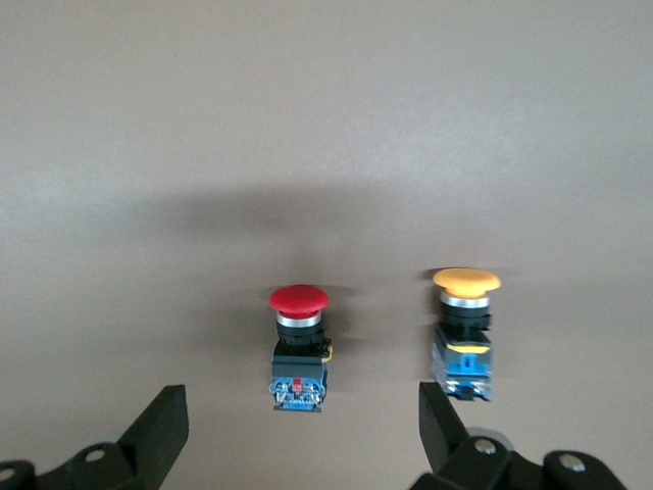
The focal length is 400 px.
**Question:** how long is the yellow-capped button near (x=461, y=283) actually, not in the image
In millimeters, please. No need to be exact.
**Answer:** 36

